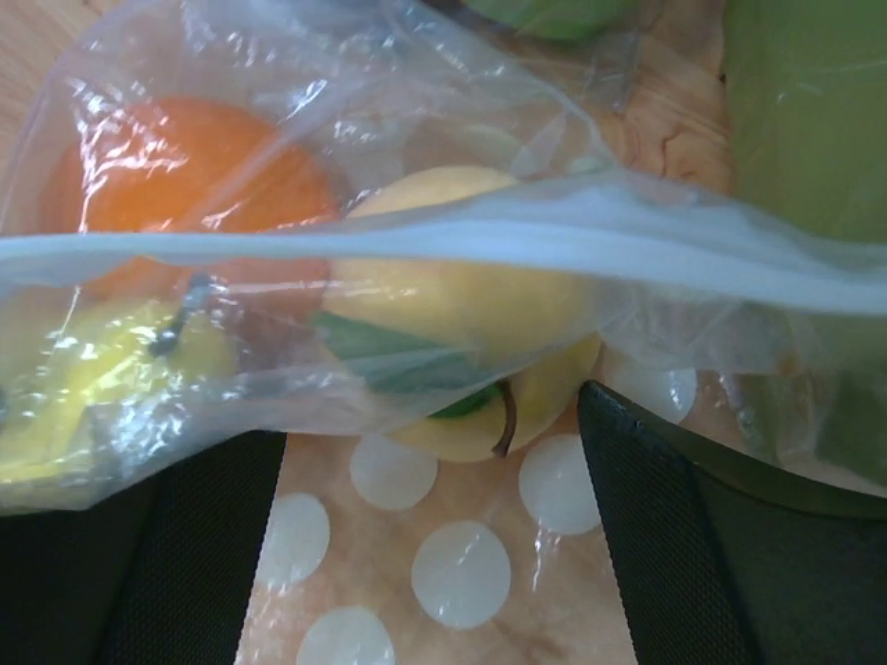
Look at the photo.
> fingers to the orange fruit at 180,180 how far
A) 29.6 centimeters
B) 5.7 centimeters
C) 17.1 centimeters
D) 9.9 centimeters
D) 9.9 centimeters
> What distance is the yellow fruit at 444,305 from the camera at?
A) 8.7 centimeters
B) 17.7 centimeters
C) 12.4 centimeters
C) 12.4 centimeters
